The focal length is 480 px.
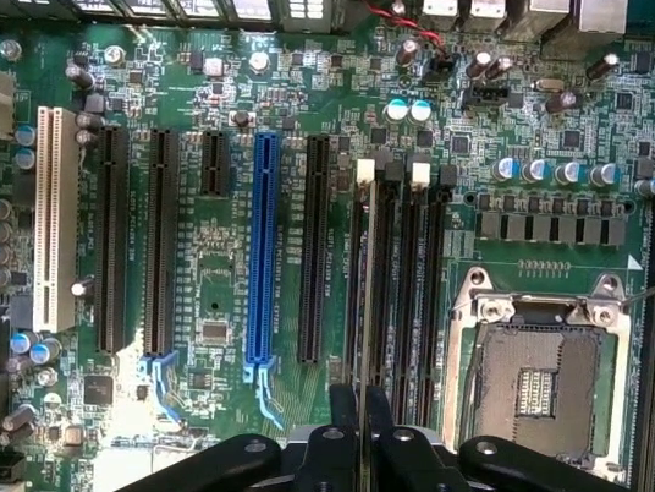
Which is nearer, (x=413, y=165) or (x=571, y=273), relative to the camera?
(x=413, y=165)

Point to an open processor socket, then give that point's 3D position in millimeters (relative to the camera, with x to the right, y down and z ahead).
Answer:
(534, 384), at (86, 58, 199)

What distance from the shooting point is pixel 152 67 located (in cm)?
19.3

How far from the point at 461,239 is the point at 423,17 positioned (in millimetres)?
87

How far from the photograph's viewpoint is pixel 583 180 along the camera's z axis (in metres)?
0.198

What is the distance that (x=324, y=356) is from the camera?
0.198 m

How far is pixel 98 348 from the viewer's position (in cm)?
18.5

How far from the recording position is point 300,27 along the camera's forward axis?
0.190 meters

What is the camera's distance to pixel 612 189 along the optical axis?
199 millimetres

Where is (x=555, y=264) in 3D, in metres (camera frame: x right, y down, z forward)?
(0.094, 0.008, 0.199)

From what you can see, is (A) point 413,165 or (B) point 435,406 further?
(B) point 435,406

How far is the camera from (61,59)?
19.2cm

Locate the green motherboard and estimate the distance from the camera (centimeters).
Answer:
(199, 77), 19.4 centimeters

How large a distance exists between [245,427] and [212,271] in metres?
0.067

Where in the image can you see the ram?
(363, 322)

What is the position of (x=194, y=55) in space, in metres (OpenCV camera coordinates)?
(-0.053, -0.076, 0.192)

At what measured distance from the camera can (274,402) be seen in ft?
0.652

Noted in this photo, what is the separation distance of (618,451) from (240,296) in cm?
17.3

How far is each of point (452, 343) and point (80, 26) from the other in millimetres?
198
